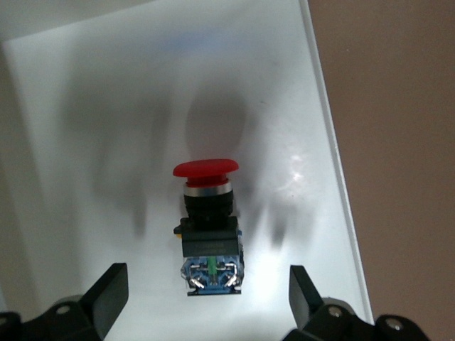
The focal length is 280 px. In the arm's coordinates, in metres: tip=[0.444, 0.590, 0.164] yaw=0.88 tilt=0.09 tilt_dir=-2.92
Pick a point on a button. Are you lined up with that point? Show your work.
Button: pixel (207, 221)
Where the gripper would land: (211, 271)
Error right in the image ≈ 0.000 m
Error up in the image ≈ 0.031 m
Image right, in the arm's axes = (cos(yaw), sin(yaw)) = (cos(0.88), sin(0.88)) = (0.637, 0.771)
Image up, in the arm's axes = (-sin(yaw), cos(yaw)) = (-0.771, 0.637)
Move = error right · image right + error up · image up = 0.000 · (0.637, 0.771) + 0.031 · (-0.771, 0.637) = (-0.024, 0.020) m
New position = tip + move = (0.444, 0.590) + (-0.024, 0.020) = (0.420, 0.610) m
Distance to move = √((-0.024)² + 0.020²) = 0.031 m
Lined up (within 0.02 m)? 0.031 ≥ 0.02, so no
